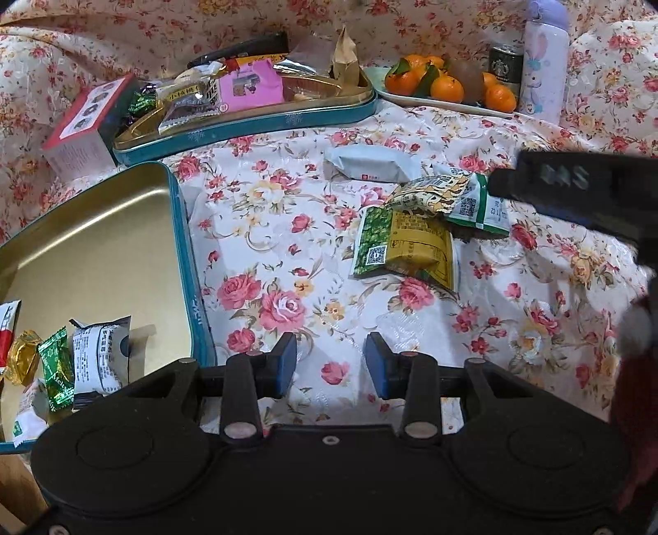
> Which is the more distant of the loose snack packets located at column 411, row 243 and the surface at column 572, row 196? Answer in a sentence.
Between the surface at column 572, row 196 and the loose snack packets located at column 411, row 243, the one that lies farther from the camera is the loose snack packets located at column 411, row 243.
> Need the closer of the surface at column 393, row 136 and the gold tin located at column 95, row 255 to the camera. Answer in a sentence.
Between the surface at column 393, row 136 and the gold tin located at column 95, row 255, the one more in the foreground is the gold tin located at column 95, row 255.
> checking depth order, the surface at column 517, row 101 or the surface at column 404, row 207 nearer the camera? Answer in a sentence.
Of the two, the surface at column 517, row 101 and the surface at column 404, row 207, the one nearest the camera is the surface at column 404, row 207.
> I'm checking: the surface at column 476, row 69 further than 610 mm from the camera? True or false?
False.
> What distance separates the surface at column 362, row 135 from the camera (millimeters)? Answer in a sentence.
From the viewpoint of this photo, the surface at column 362, row 135 is 264 mm away.
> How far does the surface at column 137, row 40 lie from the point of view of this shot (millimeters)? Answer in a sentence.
The depth at the surface at column 137, row 40 is 288 mm.
